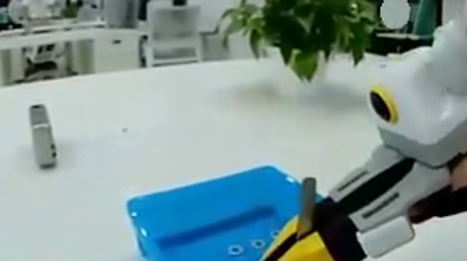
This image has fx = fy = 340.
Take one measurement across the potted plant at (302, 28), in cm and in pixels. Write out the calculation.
True size ≈ 32.5 cm
Endpoints: (250, 45), (375, 7)
Size in the image = √((375 - 250)² + (45 - 7)²) = 131 px
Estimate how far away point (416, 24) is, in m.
1.735
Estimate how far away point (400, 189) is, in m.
0.190
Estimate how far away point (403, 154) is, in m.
0.215
